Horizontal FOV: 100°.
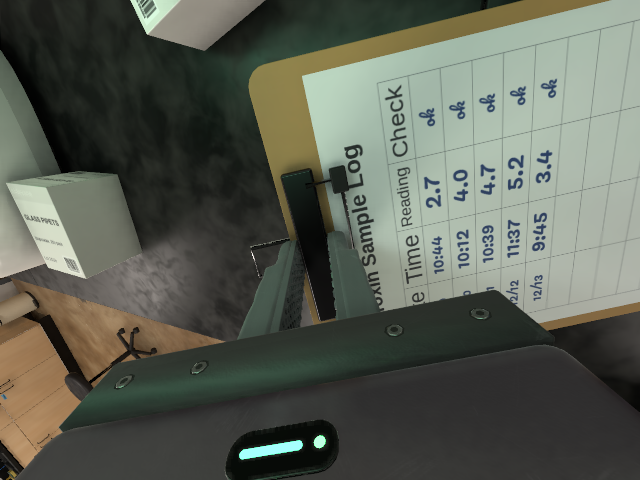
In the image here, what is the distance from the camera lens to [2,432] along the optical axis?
9.620ft

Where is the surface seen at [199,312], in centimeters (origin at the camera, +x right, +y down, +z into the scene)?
(-23.7, 14.2, 52.7)

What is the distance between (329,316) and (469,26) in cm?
19.5

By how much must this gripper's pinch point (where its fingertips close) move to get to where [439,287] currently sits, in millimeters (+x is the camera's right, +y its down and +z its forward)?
(92, 27, 15)

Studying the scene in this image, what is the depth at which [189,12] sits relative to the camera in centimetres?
24.6

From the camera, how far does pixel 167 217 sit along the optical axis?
453 millimetres

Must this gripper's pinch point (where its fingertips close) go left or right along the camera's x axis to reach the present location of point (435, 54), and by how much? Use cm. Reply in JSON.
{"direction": "right", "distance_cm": 6.7}

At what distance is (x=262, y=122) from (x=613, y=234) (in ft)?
0.84

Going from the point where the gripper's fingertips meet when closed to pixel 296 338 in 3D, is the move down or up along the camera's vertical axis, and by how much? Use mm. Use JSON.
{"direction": "down", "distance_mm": 18}

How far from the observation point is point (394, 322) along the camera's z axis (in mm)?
68

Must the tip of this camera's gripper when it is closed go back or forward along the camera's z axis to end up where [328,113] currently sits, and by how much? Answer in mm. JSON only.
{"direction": "back", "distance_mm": 29}

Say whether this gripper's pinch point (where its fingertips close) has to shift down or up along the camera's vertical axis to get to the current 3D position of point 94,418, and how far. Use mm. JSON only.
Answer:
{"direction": "down", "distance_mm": 32}

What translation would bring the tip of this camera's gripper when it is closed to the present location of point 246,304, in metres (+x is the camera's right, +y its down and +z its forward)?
(-0.125, 0.104, 0.280)

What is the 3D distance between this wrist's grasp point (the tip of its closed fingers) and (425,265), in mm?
80

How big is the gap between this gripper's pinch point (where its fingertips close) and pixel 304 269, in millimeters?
15

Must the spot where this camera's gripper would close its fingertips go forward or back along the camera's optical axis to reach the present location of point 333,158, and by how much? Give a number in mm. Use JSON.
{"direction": "back", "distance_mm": 20}

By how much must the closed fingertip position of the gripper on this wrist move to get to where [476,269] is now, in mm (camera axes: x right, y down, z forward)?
(117, 13, 11)

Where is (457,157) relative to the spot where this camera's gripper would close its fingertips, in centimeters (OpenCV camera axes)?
(8.9, -6.0, -1.7)

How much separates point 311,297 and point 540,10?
0.21m

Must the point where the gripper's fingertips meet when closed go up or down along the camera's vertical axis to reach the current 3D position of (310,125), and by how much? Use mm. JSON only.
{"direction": "up", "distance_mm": 76}
